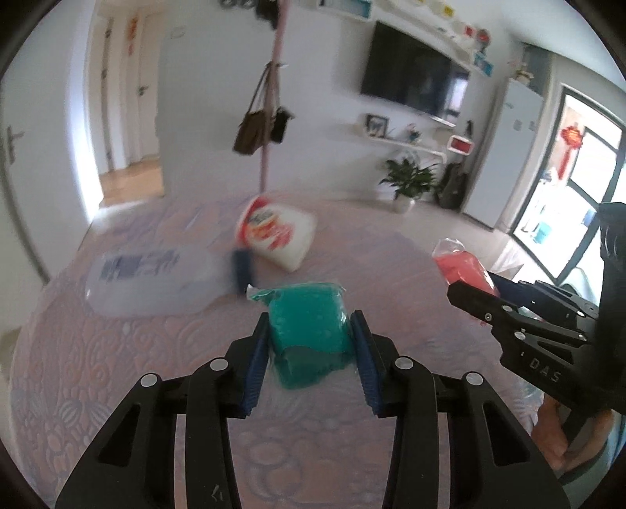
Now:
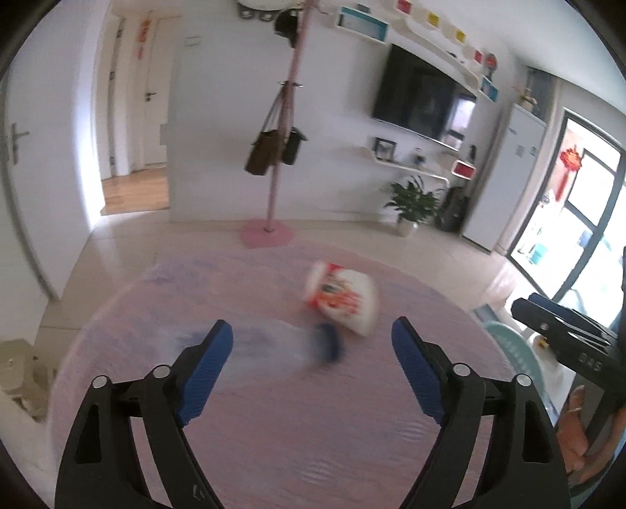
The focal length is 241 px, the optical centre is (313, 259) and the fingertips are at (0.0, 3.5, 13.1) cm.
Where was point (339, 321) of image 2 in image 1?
[266, 255]
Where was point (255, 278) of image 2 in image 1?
[199, 222]
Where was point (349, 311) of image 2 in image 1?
[275, 242]
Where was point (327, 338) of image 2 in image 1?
[235, 261]
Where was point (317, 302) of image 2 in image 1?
[244, 236]
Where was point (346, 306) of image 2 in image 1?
[272, 237]
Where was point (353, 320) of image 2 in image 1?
[278, 252]
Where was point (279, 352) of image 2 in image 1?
[179, 270]
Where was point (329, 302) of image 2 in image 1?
[255, 235]
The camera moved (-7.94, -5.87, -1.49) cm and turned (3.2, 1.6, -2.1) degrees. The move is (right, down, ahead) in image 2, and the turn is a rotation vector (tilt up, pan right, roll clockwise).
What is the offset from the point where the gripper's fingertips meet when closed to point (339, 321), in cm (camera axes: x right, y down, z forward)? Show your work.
Same point in image 1: (266, 255)
Lens distortion: small
With the camera's turn undone = (266, 255) rotated by (-3.2, -1.6, 2.1) degrees = (259, 267)
Shift in x = 259 - 339 = -80 px
Pixels from centre = 259 - 313 = -54 px
Depth = (focal length · move right - pixels from centre · move ahead) / shift = (241 · (-7.94) - (-54) · (-1.49)) / (-80) = (-1913.54 - 80.46) / (-80) = -1994 / (-80) = 24.9 cm
Right of the camera = (x - centre x) · depth / focal length = (339 - 313) · 24.9 / 241 = 2.7 cm
Down from the camera = (y - centre y) · depth / focal length = (321 - 259) · 24.9 / 241 = 6.4 cm
From the fingertips = (right, down, depth) - fingertips = (2.7, 6.4, 24.9) - (0.0, 3.5, 13.1) = (2.7, 2.9, 11.8) cm
If I closed now, would that point be between the fingertips? no
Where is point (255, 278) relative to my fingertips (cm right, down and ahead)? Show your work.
Same point in image 1: (199, 222)
Lens distortion: too large to triangulate
Depth by eye ≈ 28.7 cm
Right of the camera = (x - centre x) · depth / focal length = (255 - 313) · 28.7 / 241 = -6.9 cm
Down from the camera = (y - centre y) · depth / focal length = (278 - 259) · 28.7 / 241 = 2.3 cm
From the fingertips = (right, down, depth) - fingertips = (-6.9, 2.3, 28.7) - (0.0, 3.5, 13.1) = (-6.9, -1.2, 15.6) cm
If I closed now, would that point be between the fingertips? no
